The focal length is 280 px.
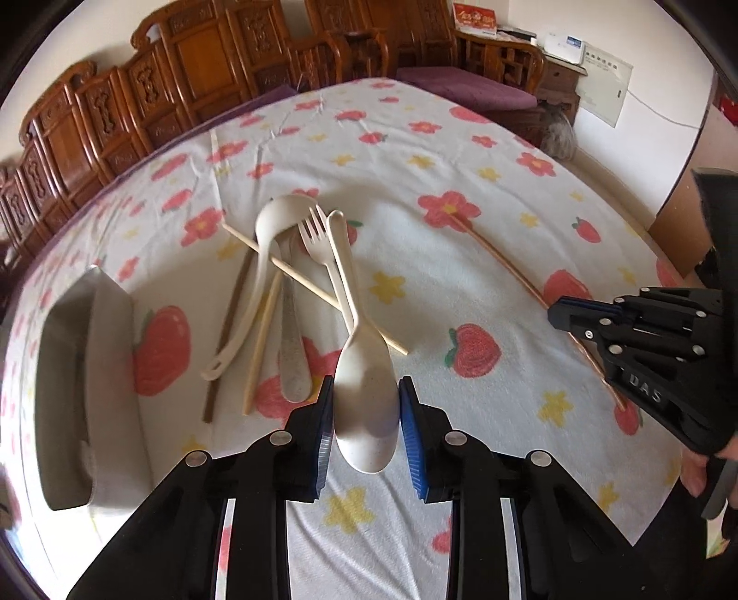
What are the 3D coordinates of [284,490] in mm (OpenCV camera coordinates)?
(-23, 48, 64)

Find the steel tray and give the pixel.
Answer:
[83,369]

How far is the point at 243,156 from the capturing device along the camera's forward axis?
0.320m

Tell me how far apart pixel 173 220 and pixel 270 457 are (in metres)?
0.318

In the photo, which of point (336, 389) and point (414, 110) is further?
point (414, 110)

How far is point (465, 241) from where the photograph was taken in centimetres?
20.9

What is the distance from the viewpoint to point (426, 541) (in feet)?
0.370

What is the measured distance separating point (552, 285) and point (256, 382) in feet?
0.727

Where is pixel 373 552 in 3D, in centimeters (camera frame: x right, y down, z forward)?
(0.3, 12.7, 11.1)

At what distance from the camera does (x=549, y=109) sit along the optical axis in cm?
97.0

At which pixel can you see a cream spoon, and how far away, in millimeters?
(365, 402), 108 millimeters

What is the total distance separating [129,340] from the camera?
0.596 feet

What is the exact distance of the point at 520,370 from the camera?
15.6 centimetres

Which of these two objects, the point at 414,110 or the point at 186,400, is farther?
the point at 414,110

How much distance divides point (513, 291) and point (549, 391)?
75 mm

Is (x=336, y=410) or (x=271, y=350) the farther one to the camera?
(x=271, y=350)

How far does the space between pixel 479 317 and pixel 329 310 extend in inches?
3.88

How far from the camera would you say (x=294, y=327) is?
0.182m

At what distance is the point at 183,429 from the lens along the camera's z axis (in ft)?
0.492
